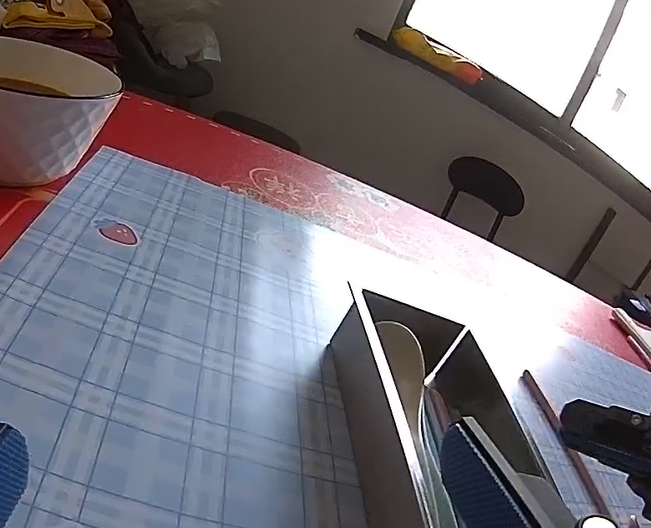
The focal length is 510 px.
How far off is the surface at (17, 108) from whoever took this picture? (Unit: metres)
Roughly 0.242 m.
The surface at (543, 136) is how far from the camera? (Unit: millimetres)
Roughly 1428 mm.
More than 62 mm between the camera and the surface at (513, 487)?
Yes.
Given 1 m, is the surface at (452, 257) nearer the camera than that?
Yes.
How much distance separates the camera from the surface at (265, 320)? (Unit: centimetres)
Roughly 29.9 cm.
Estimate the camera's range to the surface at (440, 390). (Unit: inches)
Roughly 12.7 in.
